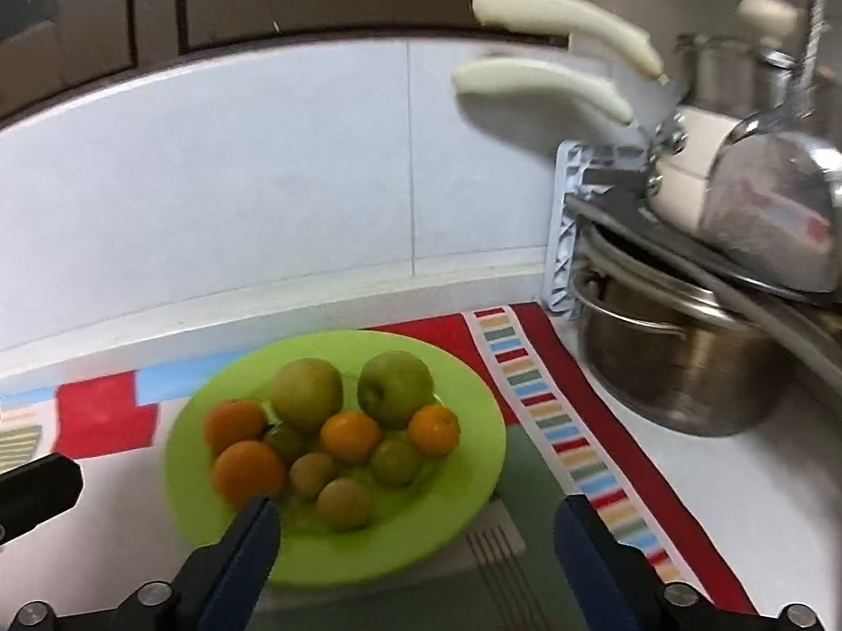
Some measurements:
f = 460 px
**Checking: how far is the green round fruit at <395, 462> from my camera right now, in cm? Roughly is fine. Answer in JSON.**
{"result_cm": 25}

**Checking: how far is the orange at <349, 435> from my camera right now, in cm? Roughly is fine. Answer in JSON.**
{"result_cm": 26}

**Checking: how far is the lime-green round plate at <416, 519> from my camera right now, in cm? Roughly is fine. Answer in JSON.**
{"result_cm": 24}

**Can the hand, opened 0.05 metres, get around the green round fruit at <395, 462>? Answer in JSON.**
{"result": true}

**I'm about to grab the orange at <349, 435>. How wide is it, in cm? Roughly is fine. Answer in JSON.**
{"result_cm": 3}

